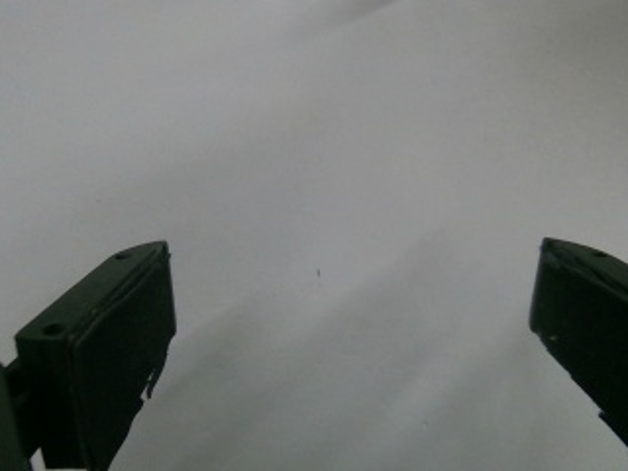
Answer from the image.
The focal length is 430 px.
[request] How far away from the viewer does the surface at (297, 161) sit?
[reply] 15 cm
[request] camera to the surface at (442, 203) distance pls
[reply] 15 cm
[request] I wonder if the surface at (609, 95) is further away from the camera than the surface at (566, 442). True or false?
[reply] true
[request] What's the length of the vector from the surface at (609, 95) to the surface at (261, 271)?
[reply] 16 cm
